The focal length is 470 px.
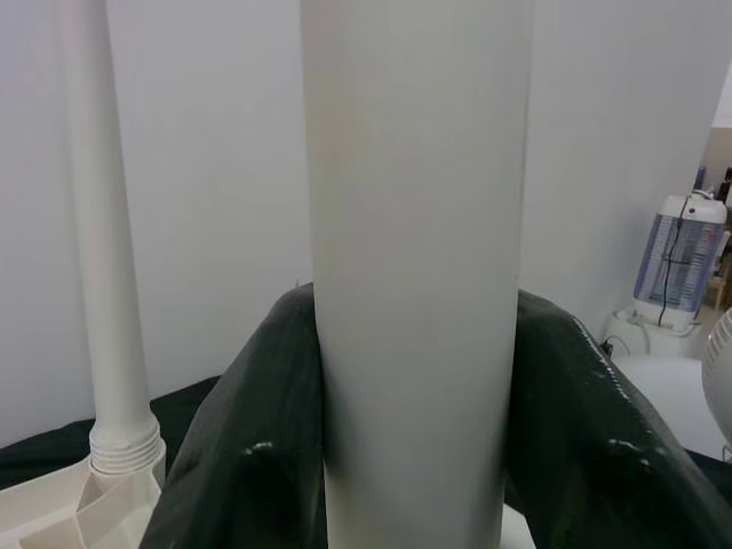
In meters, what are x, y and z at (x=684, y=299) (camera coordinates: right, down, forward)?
(0.659, 0.056, 0.964)

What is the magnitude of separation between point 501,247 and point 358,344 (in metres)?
0.025

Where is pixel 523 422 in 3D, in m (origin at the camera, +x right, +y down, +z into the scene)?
(0.023, 0.023, 0.070)

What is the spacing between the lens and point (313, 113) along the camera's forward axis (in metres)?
0.068

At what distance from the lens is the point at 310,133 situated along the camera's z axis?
0.230ft

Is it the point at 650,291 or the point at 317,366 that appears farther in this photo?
the point at 650,291

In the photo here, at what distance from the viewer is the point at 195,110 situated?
1.576 feet

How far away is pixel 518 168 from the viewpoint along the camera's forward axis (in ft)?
0.220

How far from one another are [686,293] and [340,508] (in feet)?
3.634

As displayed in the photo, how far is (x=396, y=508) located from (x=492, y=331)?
0.032 metres

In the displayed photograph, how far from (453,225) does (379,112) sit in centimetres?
1.8

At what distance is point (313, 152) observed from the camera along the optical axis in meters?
0.069

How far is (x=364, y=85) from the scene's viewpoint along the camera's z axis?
0.062 meters

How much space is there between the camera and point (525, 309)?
0.247ft

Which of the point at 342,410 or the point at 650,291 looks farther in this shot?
the point at 650,291

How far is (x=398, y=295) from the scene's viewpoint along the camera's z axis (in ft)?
0.212

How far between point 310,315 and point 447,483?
34 millimetres

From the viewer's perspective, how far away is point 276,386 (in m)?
0.060

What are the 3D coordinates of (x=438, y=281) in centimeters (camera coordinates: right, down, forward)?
(0.9, 0.1, 6.4)
